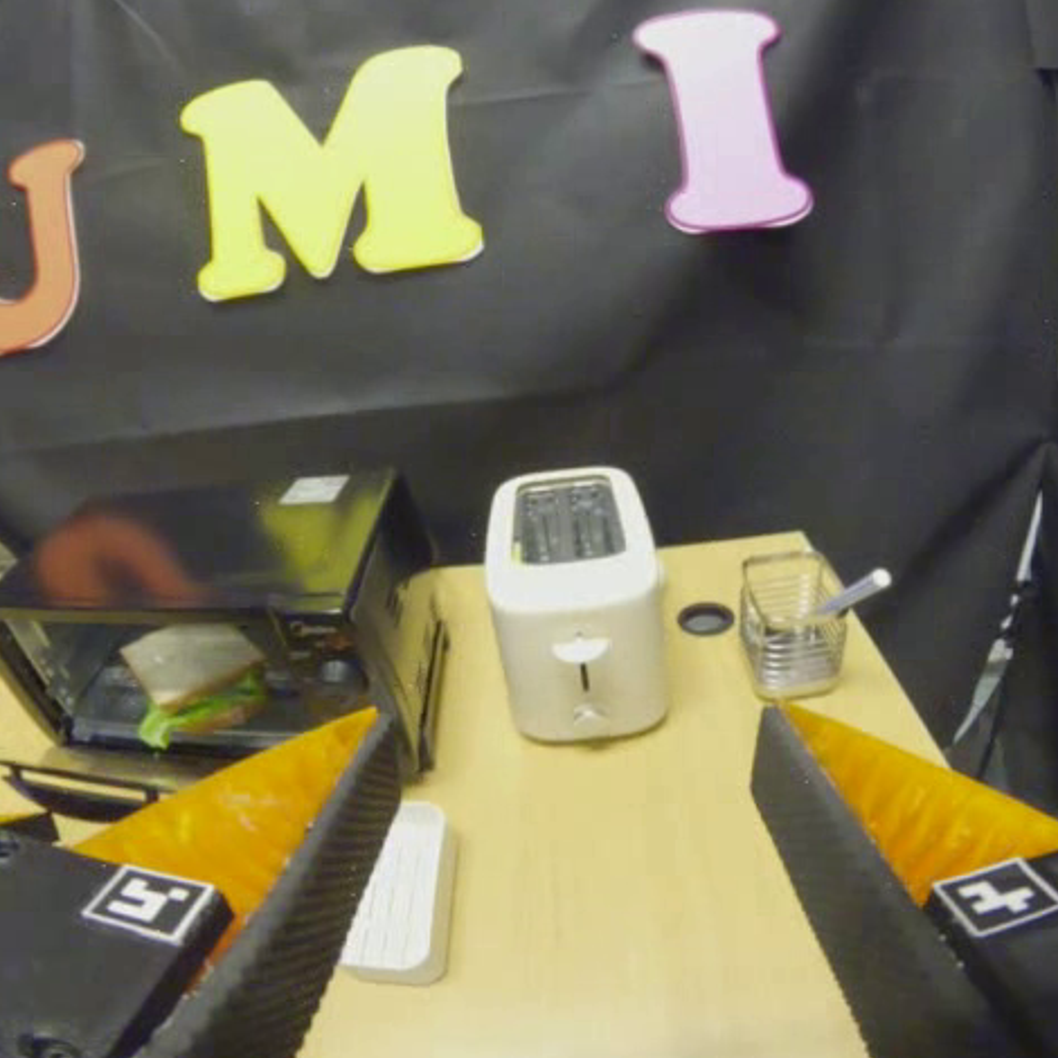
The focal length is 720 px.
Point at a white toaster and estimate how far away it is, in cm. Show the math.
Position in the image: (575, 606)
Endpoints: (491, 620), (662, 592)
Apparent size = sqrt((662 - 491)^2 + (620 - 592)^2) = 173 px
Physical size ≈ 11.8 cm
Depth = focal length * physical size / apparent size = 720 * 11.8 / 173 = 49.1 cm
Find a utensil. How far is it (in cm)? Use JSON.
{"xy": [861, 593], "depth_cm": 48.8}
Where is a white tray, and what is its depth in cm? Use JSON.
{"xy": [404, 894], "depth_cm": 35.6}
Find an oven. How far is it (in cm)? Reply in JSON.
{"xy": [199, 548], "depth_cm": 51.2}
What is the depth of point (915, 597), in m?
0.908
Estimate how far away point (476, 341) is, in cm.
81.6
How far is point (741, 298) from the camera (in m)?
0.793
